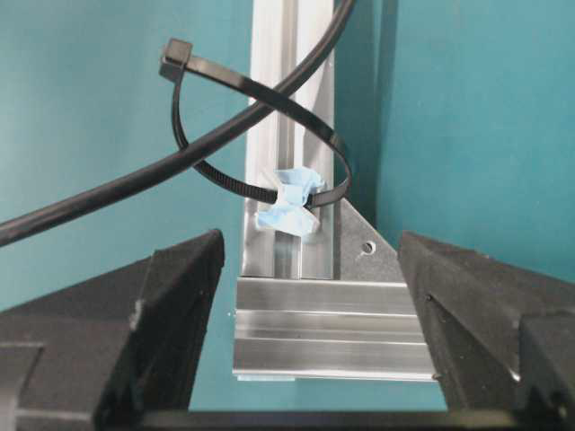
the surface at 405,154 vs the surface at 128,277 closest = surface at 128,277
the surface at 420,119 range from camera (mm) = 232
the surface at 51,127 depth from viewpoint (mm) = 224
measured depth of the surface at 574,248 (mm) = 218
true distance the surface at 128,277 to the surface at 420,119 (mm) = 163
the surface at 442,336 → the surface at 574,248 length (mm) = 119
